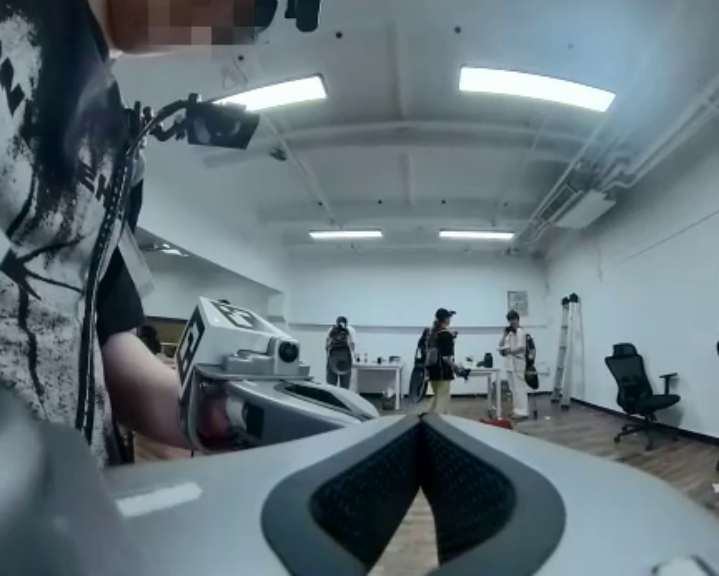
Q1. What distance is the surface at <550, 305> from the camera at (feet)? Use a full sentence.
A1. Measured from the camera, the surface at <550, 305> is 13.0 ft away.

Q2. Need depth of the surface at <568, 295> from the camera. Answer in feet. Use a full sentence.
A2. The surface at <568, 295> has a depth from the camera of 10.9 ft.

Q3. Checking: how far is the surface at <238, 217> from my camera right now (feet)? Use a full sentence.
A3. The distance from the camera to the surface at <238, 217> is 13.6 ft.

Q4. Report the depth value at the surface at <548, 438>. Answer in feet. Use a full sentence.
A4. The camera sees the surface at <548, 438> at a depth of 6.2 ft.

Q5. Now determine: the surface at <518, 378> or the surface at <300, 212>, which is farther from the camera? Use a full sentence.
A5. Of the surface at <518, 378> and the surface at <300, 212>, the more remote from the camera is the surface at <300, 212>.

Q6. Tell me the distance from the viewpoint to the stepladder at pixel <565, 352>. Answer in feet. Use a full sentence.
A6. The camera depth at the stepladder at pixel <565, 352> is 10.1 ft.

